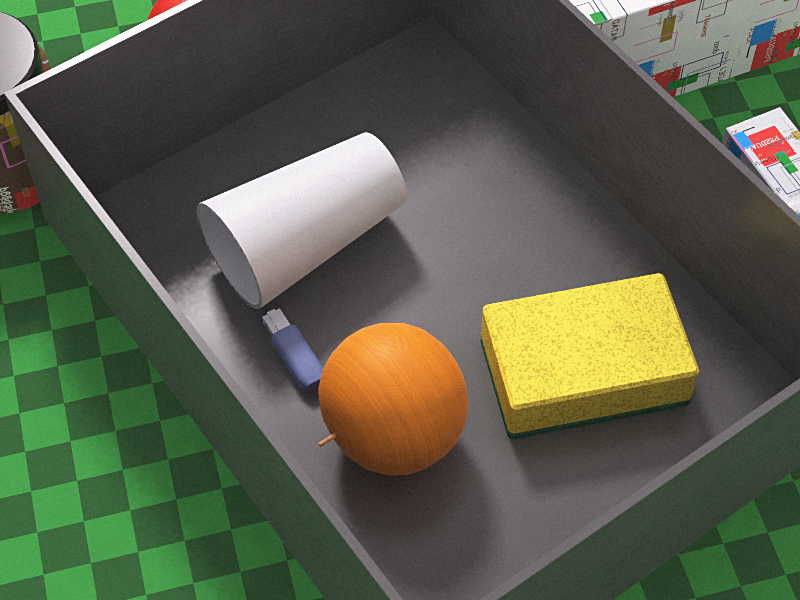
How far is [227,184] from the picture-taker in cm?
99.1

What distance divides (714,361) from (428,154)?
22.6 centimetres

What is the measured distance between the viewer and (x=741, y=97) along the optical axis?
1.033m

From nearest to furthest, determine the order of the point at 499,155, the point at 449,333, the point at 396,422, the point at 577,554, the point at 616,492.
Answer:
the point at 577,554, the point at 396,422, the point at 616,492, the point at 449,333, the point at 499,155

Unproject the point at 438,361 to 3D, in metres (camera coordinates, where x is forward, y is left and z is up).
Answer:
(0.831, -0.020, -0.032)

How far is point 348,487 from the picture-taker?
87.4 centimetres

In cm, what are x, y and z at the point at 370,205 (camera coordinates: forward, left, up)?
(92.4, 1.7, 5.5)

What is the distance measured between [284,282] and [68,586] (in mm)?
208

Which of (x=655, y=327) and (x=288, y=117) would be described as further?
(x=288, y=117)

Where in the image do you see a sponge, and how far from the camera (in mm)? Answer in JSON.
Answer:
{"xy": [587, 355], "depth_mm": 877}

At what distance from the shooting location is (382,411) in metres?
0.817

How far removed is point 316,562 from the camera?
2.661 ft

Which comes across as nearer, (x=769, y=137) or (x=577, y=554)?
(x=577, y=554)

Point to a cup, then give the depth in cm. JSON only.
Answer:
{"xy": [299, 216], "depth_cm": 90.1}

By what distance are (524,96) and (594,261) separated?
12.8cm

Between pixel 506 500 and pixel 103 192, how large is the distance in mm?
325

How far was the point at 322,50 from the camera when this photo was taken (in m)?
1.022

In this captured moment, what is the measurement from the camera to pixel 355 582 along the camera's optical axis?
0.757 metres

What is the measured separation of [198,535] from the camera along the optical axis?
86.2 cm
